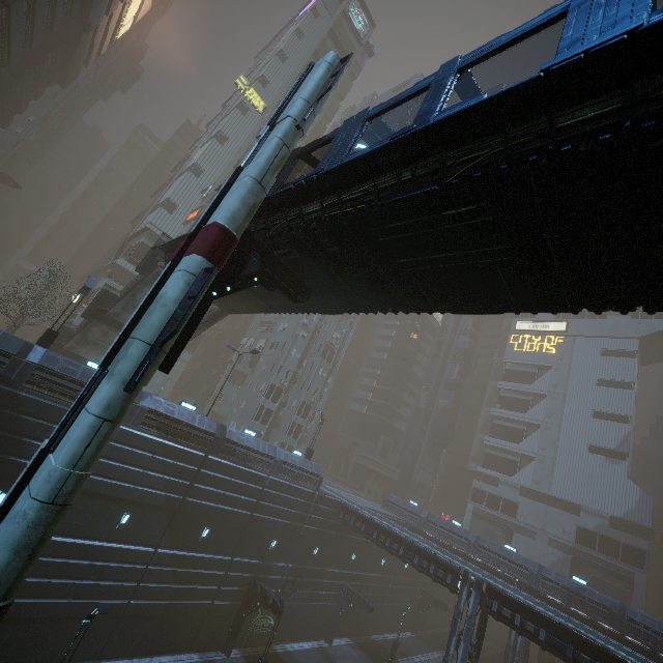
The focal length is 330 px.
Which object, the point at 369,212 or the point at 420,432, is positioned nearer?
the point at 369,212

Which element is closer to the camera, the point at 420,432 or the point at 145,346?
the point at 145,346

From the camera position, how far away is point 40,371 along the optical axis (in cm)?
1702

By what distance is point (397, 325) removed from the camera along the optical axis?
71.8 m

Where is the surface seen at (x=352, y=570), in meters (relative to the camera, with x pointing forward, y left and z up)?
(34.59, -2.22, -24.92)

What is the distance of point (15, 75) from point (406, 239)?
177 feet

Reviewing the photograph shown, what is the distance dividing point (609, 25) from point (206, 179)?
44106 millimetres

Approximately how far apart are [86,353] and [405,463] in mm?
56343

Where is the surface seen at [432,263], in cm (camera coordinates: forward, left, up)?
(838, -255, 171)

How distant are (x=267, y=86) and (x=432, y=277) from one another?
173 ft

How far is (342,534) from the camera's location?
32.7 meters

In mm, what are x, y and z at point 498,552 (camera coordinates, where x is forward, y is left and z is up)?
(34469, -17396, -22997)

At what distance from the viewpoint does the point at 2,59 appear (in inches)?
1192

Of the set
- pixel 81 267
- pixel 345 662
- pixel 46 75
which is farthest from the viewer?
pixel 81 267

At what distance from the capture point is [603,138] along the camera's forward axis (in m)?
4.55

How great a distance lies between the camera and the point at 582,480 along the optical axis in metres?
53.2

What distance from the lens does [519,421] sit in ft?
209

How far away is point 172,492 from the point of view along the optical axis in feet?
69.6

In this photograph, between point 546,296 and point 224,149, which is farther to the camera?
point 224,149

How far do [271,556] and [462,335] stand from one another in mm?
61510

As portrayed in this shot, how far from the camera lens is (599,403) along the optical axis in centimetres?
5703

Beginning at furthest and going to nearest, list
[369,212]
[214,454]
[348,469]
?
[348,469] → [214,454] → [369,212]

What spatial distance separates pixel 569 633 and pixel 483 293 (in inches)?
907
